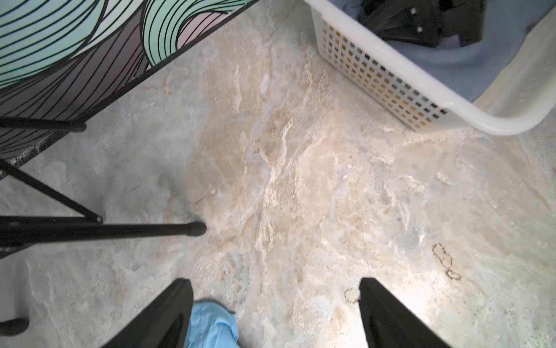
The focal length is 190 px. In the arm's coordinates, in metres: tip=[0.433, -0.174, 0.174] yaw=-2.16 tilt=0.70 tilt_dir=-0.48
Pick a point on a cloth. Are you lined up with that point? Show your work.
Cloth: at (213, 326)
Spot straight below the gripper: (286, 245)
Error right in the picture ≈ -0.086 m
Error up in the picture ≈ -0.082 m
Picture right, in the arm's axes = (cos(yaw), sin(yaw)) = (cos(-2.16), sin(-2.16)) = (-0.556, -0.831)
Picture up, in the arm's axes = (-sin(yaw), cos(yaw)) = (0.831, -0.556)
Move = error right × picture right + error up × picture up = -0.086 × (-0.556, -0.831) + (-0.082) × (0.831, -0.556) = (-0.020, 0.117) m
New position = tip + move = (0.433, -0.174) + (-0.020, 0.117) = (0.413, -0.057) m
Distance to move = √((-0.020)² + 0.117²) = 0.119 m
Lined up (within 0.02 m)? 0.119 ≥ 0.02, so no
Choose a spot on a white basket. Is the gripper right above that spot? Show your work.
White basket: at (408, 102)
Spot straight below the gripper: (286, 245)
Error right in the picture ≈ 0.145 m
Error up in the picture ≈ 0.154 m
Picture right, in the arm's axes = (cos(yaw), sin(yaw)) = (cos(-2.16), sin(-2.16)) = (-0.556, -0.831)
Picture up, in the arm's axes = (-sin(yaw), cos(yaw)) = (0.831, -0.556)
Move = error right × picture right + error up × picture up = 0.145 × (-0.556, -0.831) + 0.154 × (0.831, -0.556) = (0.047, -0.206) m
New position = tip + move = (0.433, -0.174) + (0.047, -0.206) = (0.480, -0.380) m
Distance to move = √(0.047² + (-0.206)²) = 0.211 m
Lined up (within 0.02 m)? 0.211 ≥ 0.02, so no
